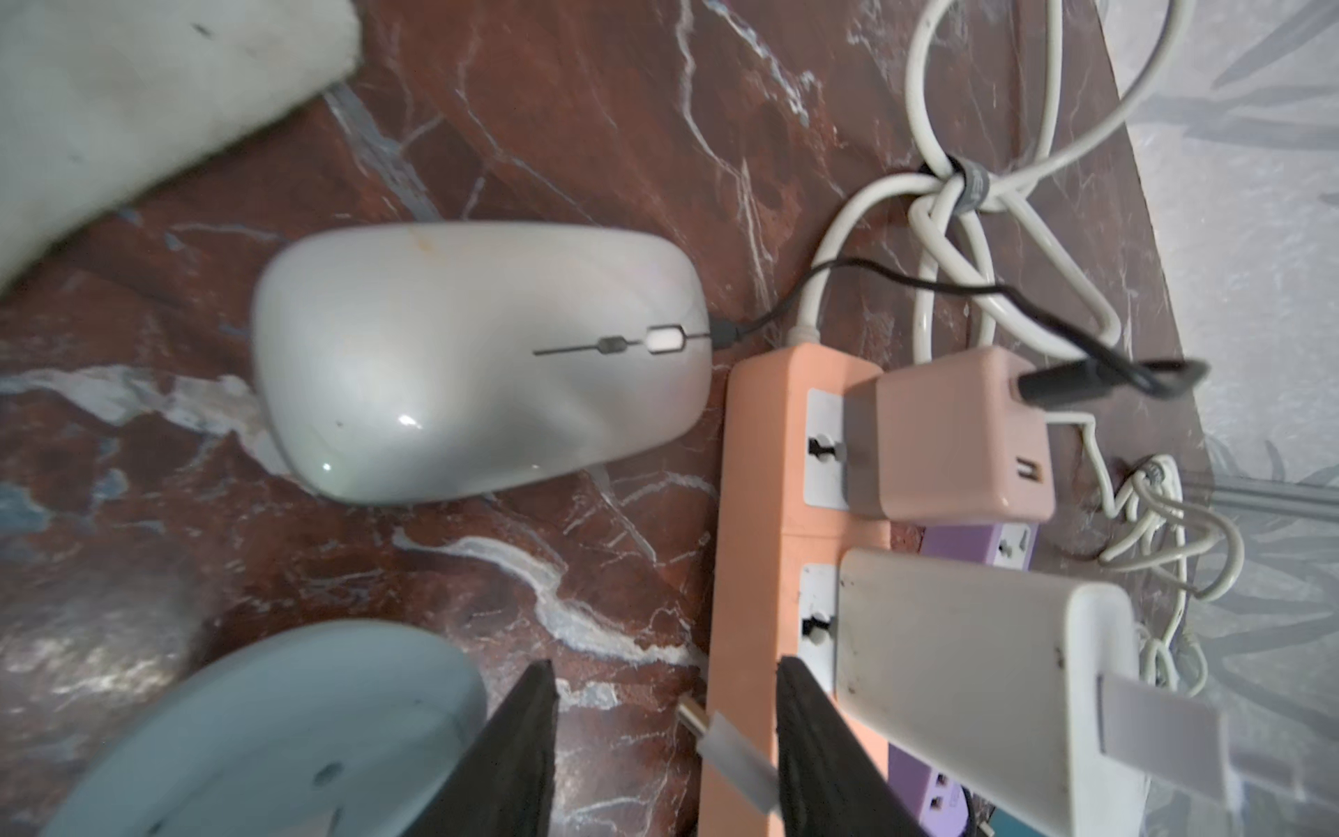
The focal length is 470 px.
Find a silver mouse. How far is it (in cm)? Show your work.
Location: (470, 370)
Endpoints: (253, 373), (711, 343)
Size in the image = sqrt((711 - 253)^2 + (373 - 343)^2) = 459 px
Real size: about 10.3 cm
Distance from the camera = focal length * real size / size in the image = 470 * 10.3 / 459 = 10.5 cm
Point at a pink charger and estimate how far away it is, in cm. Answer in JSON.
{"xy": [949, 435], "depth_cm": 12.0}
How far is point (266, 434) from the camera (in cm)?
10.1
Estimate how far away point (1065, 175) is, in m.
0.315
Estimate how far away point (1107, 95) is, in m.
0.349
